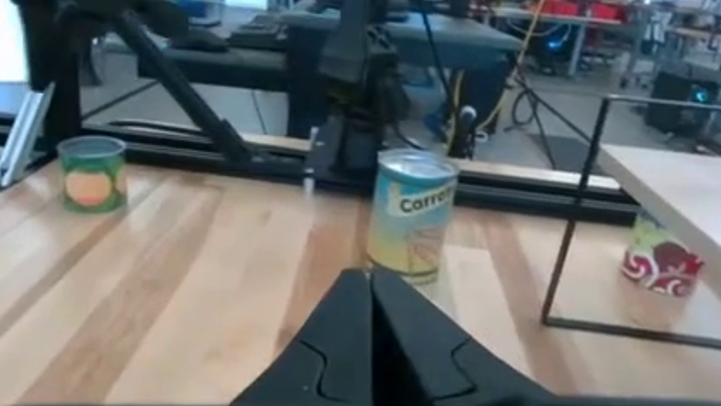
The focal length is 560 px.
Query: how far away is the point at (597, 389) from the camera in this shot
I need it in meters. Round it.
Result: about 0.39 m
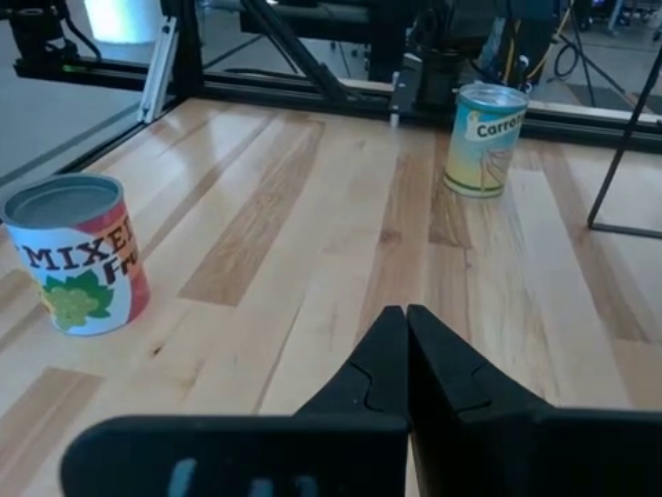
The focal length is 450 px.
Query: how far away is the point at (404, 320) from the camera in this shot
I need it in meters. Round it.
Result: about 0.09 m
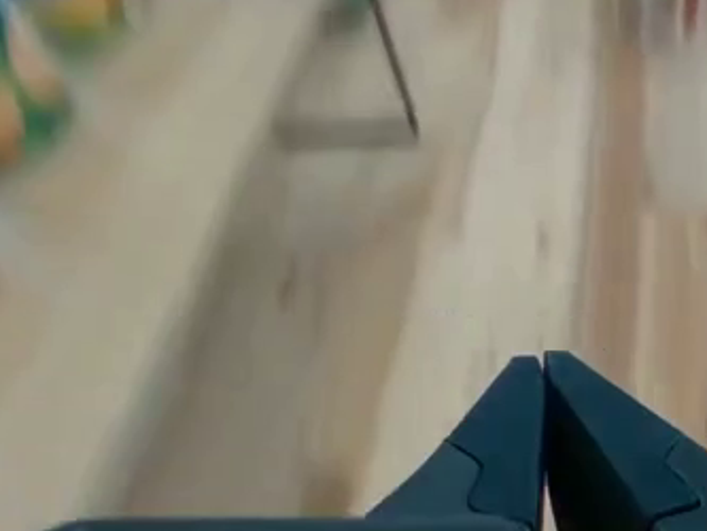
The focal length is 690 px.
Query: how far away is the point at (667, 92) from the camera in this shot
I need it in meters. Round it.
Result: about 0.44 m
